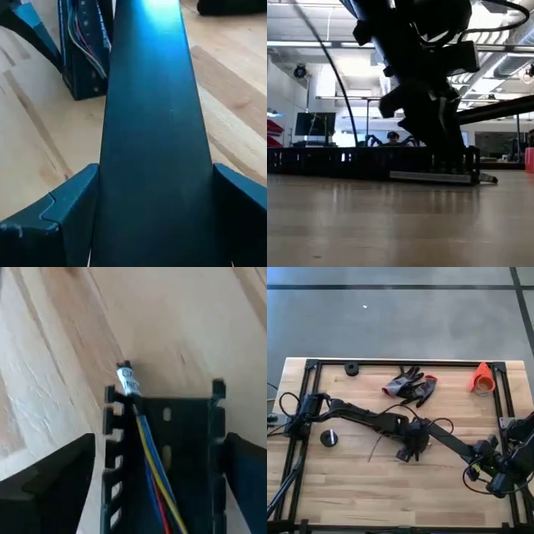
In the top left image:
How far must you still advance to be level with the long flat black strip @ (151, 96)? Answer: approx. 20 mm
